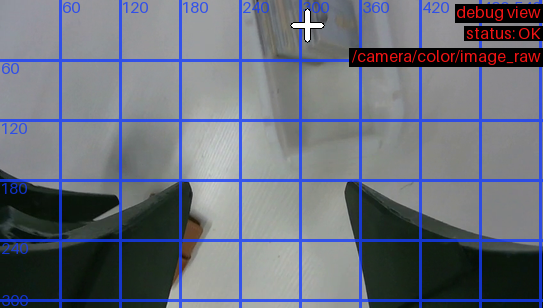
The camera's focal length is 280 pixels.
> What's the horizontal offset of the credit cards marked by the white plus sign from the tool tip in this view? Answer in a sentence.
The lateral shift required before the jaws line up with the credit cards marked by the white plus sign is 3.4 cm right.
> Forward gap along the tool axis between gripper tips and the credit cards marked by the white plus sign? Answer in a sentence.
Measured along the approach axis, the fingertips are short of the credit cards marked by the white plus sign by 15.8 cm.
